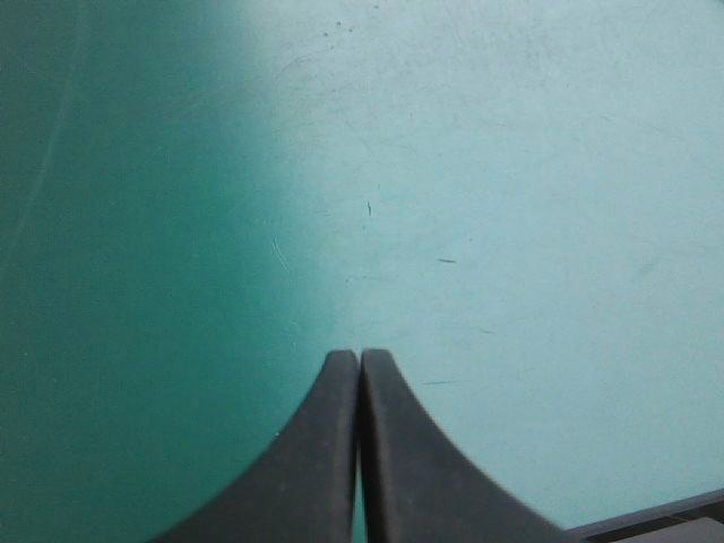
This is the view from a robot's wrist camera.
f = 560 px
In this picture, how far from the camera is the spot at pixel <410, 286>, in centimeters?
27.9 cm.

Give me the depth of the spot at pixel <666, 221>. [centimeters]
29.2 cm.

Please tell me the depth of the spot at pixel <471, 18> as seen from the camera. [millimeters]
370 mm.

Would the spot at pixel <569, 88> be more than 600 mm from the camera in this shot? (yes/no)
No.

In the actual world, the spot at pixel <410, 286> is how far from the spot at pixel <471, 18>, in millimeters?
198 mm.

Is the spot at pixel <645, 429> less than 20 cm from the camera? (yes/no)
No.

